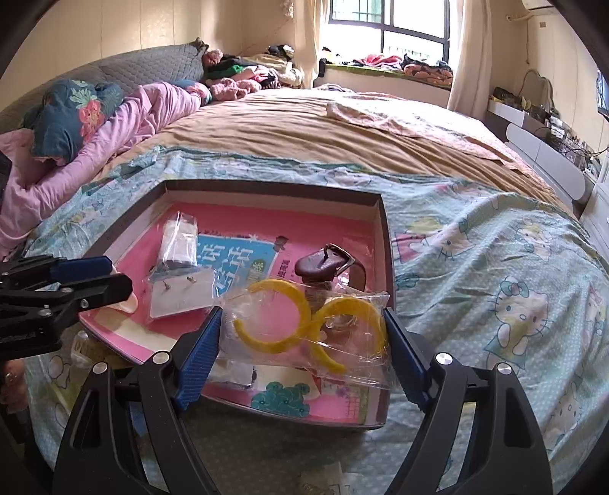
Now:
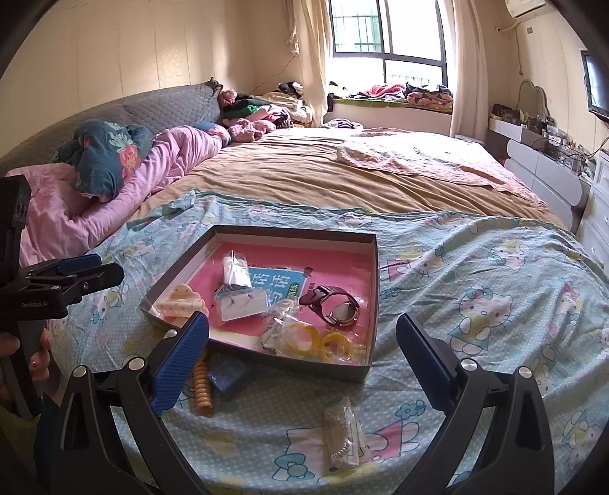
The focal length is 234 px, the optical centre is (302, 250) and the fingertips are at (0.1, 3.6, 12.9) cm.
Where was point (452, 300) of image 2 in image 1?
[485, 297]
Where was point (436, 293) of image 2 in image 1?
[467, 285]
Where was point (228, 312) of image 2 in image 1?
[159, 303]
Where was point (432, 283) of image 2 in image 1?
[460, 269]
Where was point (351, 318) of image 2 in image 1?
[349, 322]
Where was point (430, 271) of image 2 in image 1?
[454, 252]
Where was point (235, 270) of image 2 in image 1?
[177, 240]
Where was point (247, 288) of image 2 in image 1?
[189, 266]
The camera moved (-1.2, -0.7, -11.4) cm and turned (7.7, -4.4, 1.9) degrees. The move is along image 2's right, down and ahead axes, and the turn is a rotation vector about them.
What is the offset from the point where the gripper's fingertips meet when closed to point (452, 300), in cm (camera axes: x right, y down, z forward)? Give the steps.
In image 1: (485, 297)
Lens distortion: too large to triangulate
Depth ≈ 26.3 cm
Right of the camera ≈ 20.2 cm
Down from the camera ≈ 6.7 cm
From the fingertips = (right, down, depth) - fingertips = (20.2, 6.7, 26.3) - (0.1, 3.6, 12.9) = (20.1, 3.1, 13.4) cm
Between the fingers? no
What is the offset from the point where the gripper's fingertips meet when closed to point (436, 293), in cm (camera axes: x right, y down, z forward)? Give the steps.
In image 1: (467, 285)
Lens distortion: too large to triangulate
Depth ≈ 27.4 cm
Right of the camera ≈ 18.1 cm
Down from the camera ≈ 5.7 cm
From the fingertips = (right, down, depth) - fingertips = (18.1, 5.7, 27.4) - (0.1, 3.6, 12.9) = (18.0, 2.1, 14.5) cm
Between the fingers? no
